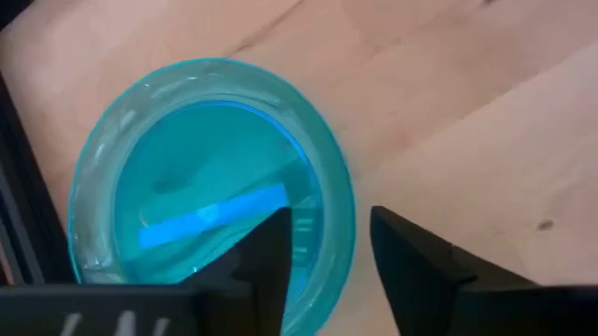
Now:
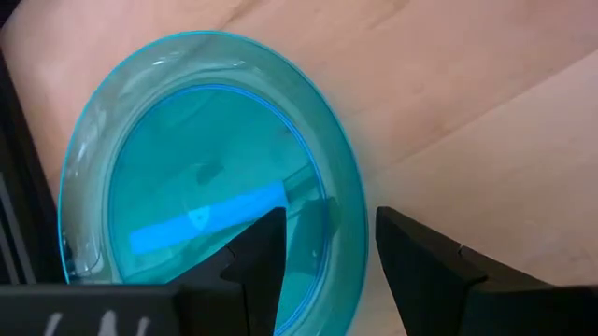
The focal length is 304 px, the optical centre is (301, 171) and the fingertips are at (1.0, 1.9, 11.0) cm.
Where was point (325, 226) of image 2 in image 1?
[318, 222]
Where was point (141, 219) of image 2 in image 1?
[148, 216]
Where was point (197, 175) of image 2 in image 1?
[202, 174]
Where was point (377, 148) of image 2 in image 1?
[360, 157]
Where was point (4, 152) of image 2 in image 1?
[3, 155]
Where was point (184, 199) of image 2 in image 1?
[191, 196]
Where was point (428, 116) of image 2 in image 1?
[399, 133]
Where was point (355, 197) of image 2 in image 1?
[346, 196]
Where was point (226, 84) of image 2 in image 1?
[236, 101]
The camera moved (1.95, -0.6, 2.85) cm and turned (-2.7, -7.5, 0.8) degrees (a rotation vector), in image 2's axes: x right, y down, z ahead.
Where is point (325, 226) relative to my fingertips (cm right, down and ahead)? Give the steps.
Match in image 1: (318, 222)
Lens distortion: small
Corrected for the turn = (318, 222) rotated by (2.7, 7.5, -0.8) degrees = (359, 208)
Disparity in x = 359 - 325 = 34 px
Pixels from centre = 359 - 301 = 58 px
Depth = (focal length * move right - pixels from centre * move ahead) / disparity = (304 * 1.95 - 58 * 2.85) / 34 = (592.8 - 165.3) / 34 = 427.5 / 34 = 12.6 cm
Right of the camera = (x - centre x) * depth / focal length = (325 - 301) * 12.6 / 304 = 1.0 cm
Down from the camera = (y - centre y) * depth / focal length = (226 - 171) * 12.6 / 304 = 2.3 cm
From the fingertips = (right, down, depth) - fingertips = (1.0, 2.3, 12.6) - (1.0, 1.9, 11.0) = (0.0, 0.4, 1.6) cm
If I closed now, would that point be between the fingertips? maybe
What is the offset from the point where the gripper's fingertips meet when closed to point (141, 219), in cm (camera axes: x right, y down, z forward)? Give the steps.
Match in image 1: (148, 216)
Lens distortion: small
Corrected for the turn = (148, 216) rotated by (2.7, 7.5, -0.8) degrees = (196, 201)
Disparity in x = 196 - 141 = 55 px
Pixels from centre = 196 - 301 = -105 px
Depth = (focal length * move right - pixels from centre * move ahead) / disparity = (304 * 1.95 - (-105) * 2.85) / 55 = (592.8 - (-299.25)) / 55 = 892.05 / 55 = 16.2 cm
Right of the camera = (x - centre x) * depth / focal length = (141 - 301) * 16.2 / 304 = -8.5 cm
Down from the camera = (y - centre y) * depth / focal length = (219 - 171) * 16.2 / 304 = 2.6 cm
From the fingertips = (right, down, depth) - fingertips = (-8.5, 2.6, 16.2) - (1.0, 1.9, 11.0) = (-9.5, 0.7, 5.2) cm
If I closed now, would that point be between the fingertips? no
